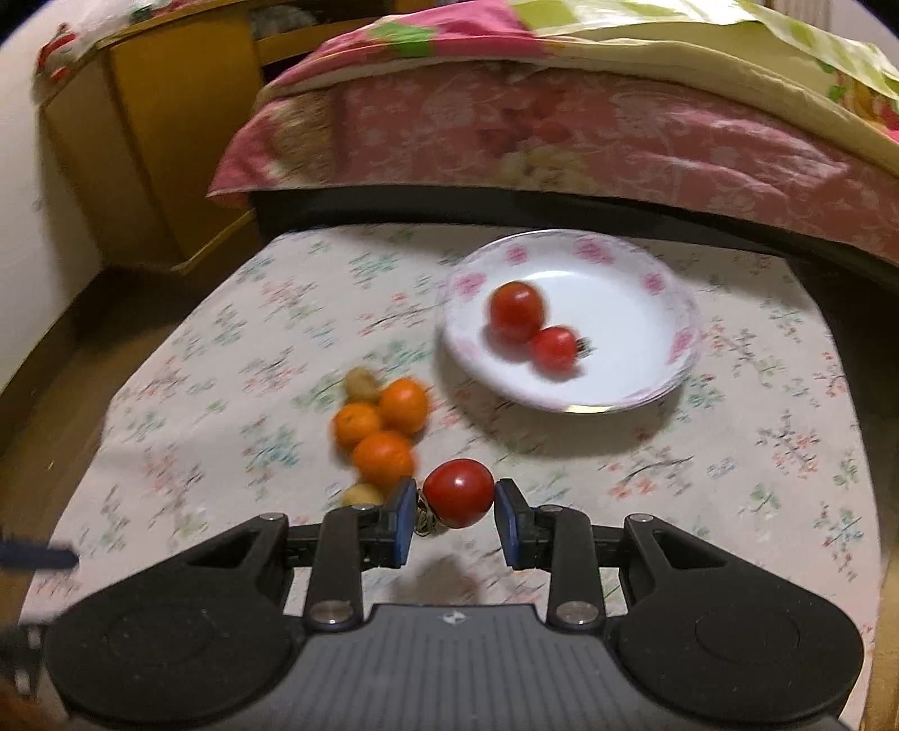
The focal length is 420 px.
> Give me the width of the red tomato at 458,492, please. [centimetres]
approximately 2.5 centimetres
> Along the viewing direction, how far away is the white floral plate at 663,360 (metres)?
approximately 0.256 metres
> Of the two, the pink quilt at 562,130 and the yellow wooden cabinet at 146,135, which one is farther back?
the yellow wooden cabinet
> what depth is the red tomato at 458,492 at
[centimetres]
approximately 14.0 centimetres
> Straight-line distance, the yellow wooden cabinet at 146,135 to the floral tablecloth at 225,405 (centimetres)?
approximately 63.7 centimetres
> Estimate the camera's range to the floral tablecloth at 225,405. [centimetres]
approximately 28.3 centimetres
